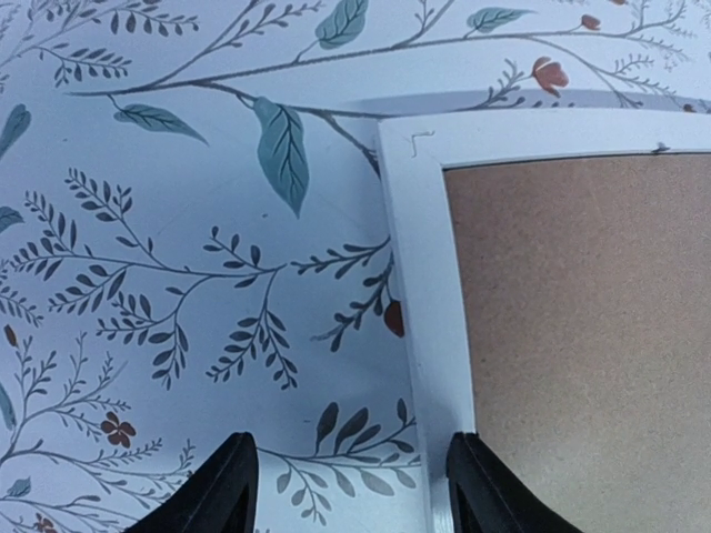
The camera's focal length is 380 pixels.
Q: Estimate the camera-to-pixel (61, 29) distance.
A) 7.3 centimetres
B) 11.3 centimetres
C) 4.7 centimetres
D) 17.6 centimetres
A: B
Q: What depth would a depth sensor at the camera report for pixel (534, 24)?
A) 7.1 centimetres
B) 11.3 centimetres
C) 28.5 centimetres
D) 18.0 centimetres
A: B
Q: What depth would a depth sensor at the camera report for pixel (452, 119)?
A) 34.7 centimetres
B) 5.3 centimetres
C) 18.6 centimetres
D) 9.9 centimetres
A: D
